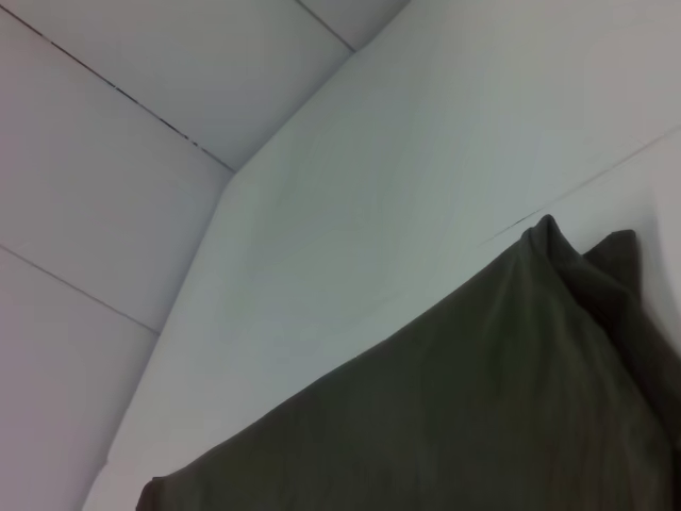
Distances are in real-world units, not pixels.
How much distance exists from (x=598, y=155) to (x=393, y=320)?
17.7cm

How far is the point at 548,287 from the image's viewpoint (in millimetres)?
301

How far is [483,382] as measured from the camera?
340mm

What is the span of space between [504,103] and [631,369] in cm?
30.3

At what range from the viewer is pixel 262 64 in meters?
1.071

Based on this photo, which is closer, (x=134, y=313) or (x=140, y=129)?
(x=134, y=313)

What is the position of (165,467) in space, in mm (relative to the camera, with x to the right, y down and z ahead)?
(-190, 219, 680)

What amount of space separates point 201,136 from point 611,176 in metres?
0.986

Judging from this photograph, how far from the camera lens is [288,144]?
1.046m

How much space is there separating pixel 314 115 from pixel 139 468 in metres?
0.570

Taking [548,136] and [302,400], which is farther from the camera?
[302,400]

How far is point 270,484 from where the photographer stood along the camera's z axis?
1.555ft

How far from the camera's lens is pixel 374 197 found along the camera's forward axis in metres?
0.626

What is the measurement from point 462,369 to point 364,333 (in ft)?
0.451

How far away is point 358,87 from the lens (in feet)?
2.932

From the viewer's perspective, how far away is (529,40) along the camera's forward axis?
543 millimetres

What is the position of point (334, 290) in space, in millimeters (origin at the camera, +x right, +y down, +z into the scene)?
(-11, 29, 579)

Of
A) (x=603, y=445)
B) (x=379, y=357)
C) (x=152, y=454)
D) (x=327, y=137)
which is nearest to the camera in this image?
(x=603, y=445)

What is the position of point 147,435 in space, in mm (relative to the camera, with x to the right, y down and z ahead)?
(-242, 216, 791)

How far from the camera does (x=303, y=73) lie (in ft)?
3.506

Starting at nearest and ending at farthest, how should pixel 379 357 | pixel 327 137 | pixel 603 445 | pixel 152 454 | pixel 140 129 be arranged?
pixel 603 445, pixel 379 357, pixel 152 454, pixel 327 137, pixel 140 129

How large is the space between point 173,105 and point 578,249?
983 millimetres

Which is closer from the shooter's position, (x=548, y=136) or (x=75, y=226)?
(x=548, y=136)
